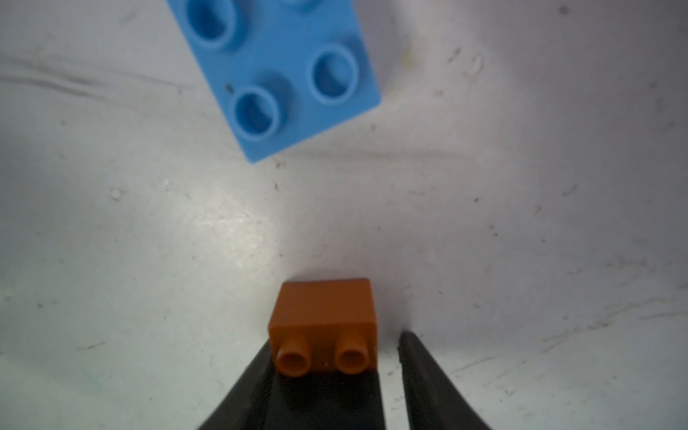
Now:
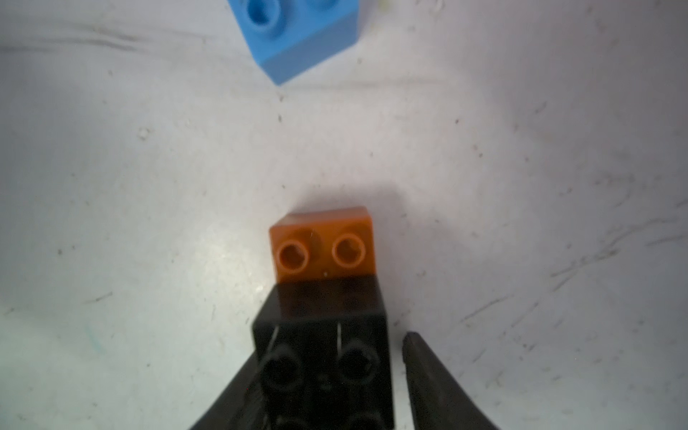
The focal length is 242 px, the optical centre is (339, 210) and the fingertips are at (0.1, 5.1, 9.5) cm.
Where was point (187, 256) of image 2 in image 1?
[180, 314]
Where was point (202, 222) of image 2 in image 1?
[193, 285]
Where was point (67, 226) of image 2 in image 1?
[42, 282]
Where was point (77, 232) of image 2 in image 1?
[56, 288]
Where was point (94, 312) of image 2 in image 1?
[89, 357]
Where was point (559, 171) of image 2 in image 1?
[573, 253]
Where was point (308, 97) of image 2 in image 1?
[310, 164]
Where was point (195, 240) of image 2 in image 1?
[187, 300]
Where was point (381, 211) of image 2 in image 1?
[384, 281]
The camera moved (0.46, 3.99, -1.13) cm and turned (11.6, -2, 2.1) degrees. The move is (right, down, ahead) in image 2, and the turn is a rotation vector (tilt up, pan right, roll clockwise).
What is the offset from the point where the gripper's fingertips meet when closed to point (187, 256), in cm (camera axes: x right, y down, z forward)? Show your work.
Same point in image 1: (180, 314)
Lens distortion: small
With the camera's turn undone = (180, 314) rotated by (-11.6, 2, -2.1) degrees = (179, 382)
Shift in y = 382 - 256 = 126 px
Pixels from centre = 382 - 210 = 172 px
Depth = (focal length × move down - pixels from centre × move ahead) / shift = (242 × 3.99 - 172 × (-1.13)) / 126 = (965.58 - (-194.36)) / 126 = 1159.94 / 126 = 9.2 cm
Right of the camera ≈ -5.8 cm
Down from the camera ≈ 1.6 cm
From the fingertips = (right, down, depth) - fingertips = (-5.8, 1.6, 9.2) - (0.1, 5.1, 9.5) = (-5.9, -3.5, -0.3) cm
Between the fingers? no
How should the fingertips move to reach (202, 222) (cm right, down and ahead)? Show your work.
Same point in image 1: (193, 285)
Lens distortion: small
With the camera's turn undone = (193, 285) rotated by (-11.6, 2, -2.1) degrees = (196, 347)
Shift in y = 347 - 222 = 125 px
Pixels from centre = 347 - 210 = 137 px
Depth = (focal length × move down - pixels from centre × move ahead) / shift = (242 × 3.99 - 137 × (-1.13)) / 125 = (965.58 - (-154.81)) / 125 = 1120.39 / 125 = 9.0 cm
Right of the camera = (x - centre x) × depth / focal length = (202 - 339) × 9.0 / 242 = -5.1 cm
Down from the camera = (y - centre y) × depth / focal length = (222 - 210) × 9.0 / 242 = 0.4 cm
From the fingertips = (right, down, depth) - fingertips = (-5.1, 0.4, 9.0) - (0.1, 5.1, 9.5) = (-5.2, -4.7, -0.5) cm
Between the fingers? no
